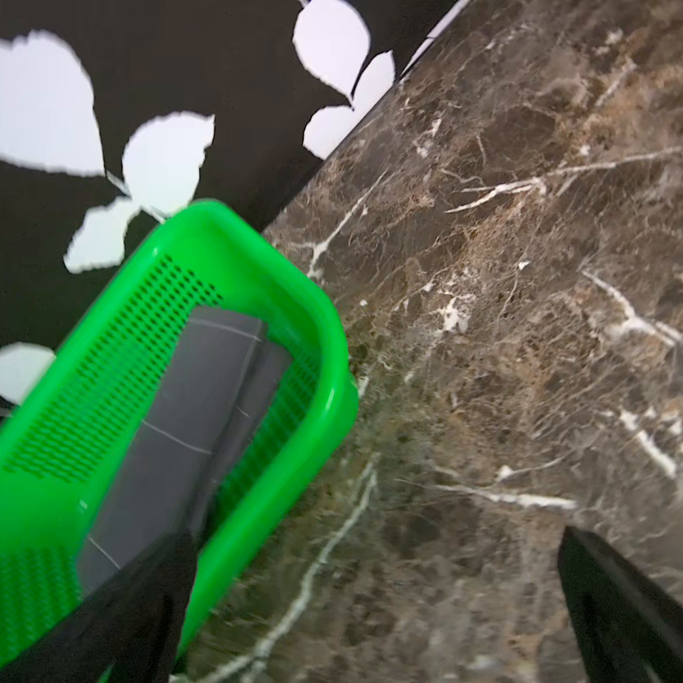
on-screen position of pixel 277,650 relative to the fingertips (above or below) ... Below.
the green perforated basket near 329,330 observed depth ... 25cm.
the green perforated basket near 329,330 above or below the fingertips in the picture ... Above.
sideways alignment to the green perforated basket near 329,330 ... 3cm left.
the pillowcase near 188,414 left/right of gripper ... Left.
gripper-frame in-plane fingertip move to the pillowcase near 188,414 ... 16cm left / 12cm down.
